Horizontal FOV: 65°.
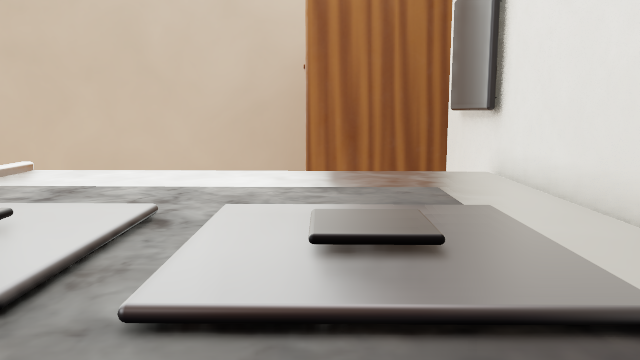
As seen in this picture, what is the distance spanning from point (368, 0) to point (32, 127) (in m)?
1.665

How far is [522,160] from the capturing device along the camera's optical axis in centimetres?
65.0

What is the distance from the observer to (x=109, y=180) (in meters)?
0.648

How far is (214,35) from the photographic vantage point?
2.103 metres

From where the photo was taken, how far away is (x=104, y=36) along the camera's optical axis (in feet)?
6.907

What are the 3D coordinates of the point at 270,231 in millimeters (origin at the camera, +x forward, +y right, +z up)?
(302, -30, -31)

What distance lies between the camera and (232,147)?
7.106 ft

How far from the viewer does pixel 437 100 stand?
122.7 centimetres

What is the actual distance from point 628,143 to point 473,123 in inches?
17.36

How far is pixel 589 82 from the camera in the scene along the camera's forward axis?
48.8cm

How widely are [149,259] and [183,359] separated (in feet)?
0.403

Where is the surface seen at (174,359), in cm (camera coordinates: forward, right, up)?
(16.7, -4.8, -5.9)

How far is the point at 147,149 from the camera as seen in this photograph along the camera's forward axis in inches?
85.39

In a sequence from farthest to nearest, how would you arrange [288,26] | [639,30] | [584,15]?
[288,26] → [584,15] → [639,30]

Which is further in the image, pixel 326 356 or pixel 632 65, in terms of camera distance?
pixel 632 65

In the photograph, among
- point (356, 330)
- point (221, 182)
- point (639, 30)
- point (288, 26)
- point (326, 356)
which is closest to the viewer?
point (326, 356)

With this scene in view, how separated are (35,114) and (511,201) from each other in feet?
7.161

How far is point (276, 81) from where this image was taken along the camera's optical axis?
2127 millimetres

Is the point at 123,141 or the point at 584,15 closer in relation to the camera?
the point at 584,15

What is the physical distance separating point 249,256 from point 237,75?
195.9 cm

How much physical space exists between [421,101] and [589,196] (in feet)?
2.522

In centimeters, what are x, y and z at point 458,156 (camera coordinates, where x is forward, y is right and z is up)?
(95.6, 26.2, 4.4)

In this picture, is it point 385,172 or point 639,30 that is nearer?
point 639,30
